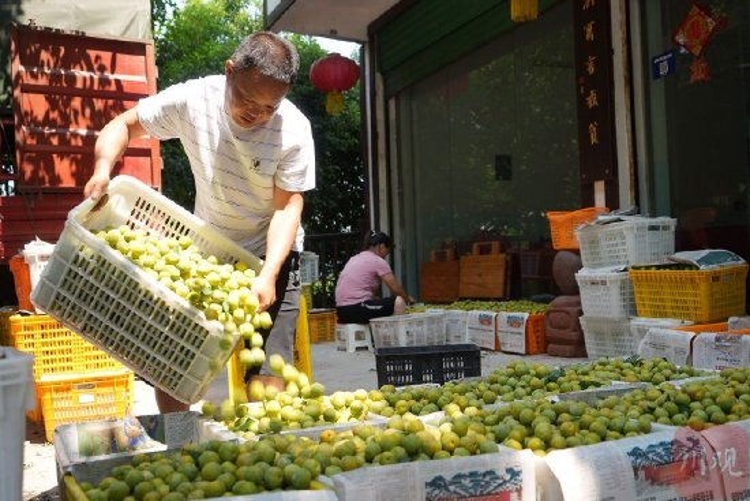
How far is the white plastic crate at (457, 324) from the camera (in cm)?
907.8
